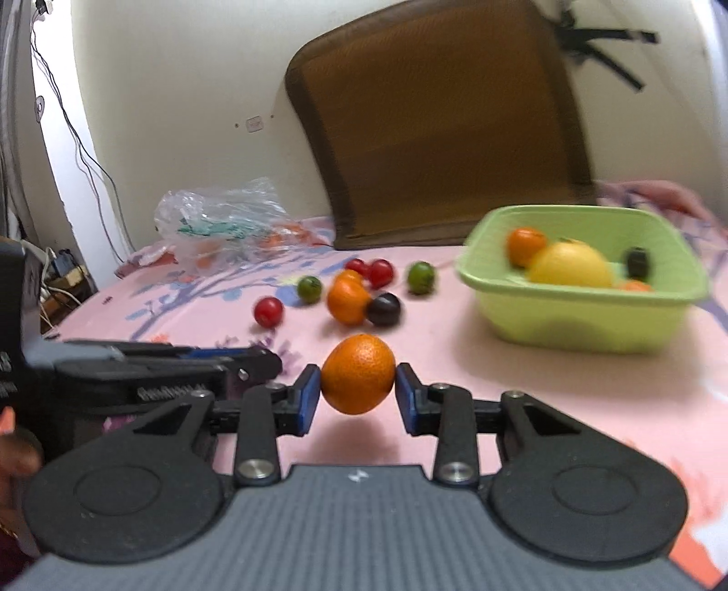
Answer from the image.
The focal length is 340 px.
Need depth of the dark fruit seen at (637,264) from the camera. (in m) It's roughly 0.211 meters from the lens.
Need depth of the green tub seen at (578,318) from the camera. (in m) It's roughly 0.165 meters from the lens.
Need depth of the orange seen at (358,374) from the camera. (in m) It's roughly 0.136 meters from the lens.
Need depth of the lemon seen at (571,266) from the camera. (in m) It's roughly 0.175 meters from the lens.
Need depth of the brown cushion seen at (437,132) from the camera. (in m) It's roughly 0.405 meters from the lens.
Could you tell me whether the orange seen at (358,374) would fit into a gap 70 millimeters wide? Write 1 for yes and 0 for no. 1
